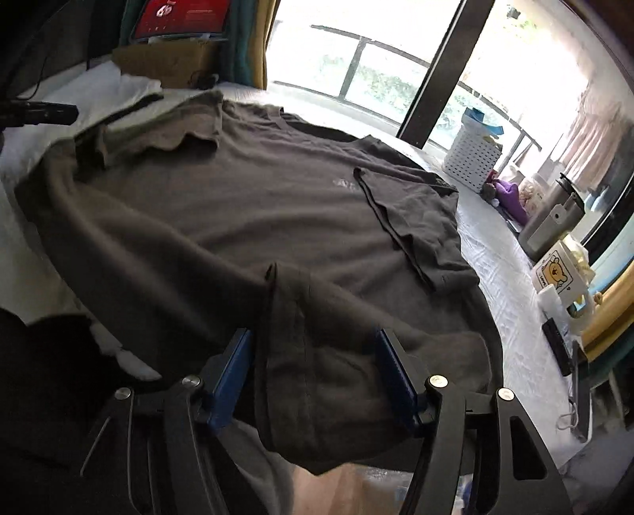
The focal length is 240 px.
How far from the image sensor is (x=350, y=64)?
1.385 m

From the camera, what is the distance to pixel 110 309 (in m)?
0.098

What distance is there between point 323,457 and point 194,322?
0.088 meters

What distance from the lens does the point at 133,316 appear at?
0.334ft

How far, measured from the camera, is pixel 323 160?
0.932 ft

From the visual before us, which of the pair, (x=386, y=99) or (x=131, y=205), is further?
(x=386, y=99)

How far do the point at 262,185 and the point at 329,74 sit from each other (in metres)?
1.984

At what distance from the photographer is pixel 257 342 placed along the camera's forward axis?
10.8 cm

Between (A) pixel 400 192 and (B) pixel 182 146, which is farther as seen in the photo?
(A) pixel 400 192

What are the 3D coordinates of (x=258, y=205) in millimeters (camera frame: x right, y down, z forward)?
(-47, -56, 196)

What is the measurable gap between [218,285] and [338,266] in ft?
0.301

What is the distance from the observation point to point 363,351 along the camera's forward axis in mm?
112

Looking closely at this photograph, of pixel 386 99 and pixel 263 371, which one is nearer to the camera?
pixel 263 371

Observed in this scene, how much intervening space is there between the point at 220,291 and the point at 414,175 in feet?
1.060

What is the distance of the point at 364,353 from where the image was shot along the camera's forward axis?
4.38 inches

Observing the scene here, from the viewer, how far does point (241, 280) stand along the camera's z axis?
0.116 m

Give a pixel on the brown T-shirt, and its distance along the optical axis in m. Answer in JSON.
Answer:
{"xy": [246, 206], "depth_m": 0.192}

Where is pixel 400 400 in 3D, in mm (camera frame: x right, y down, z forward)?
(31, 47, 77)
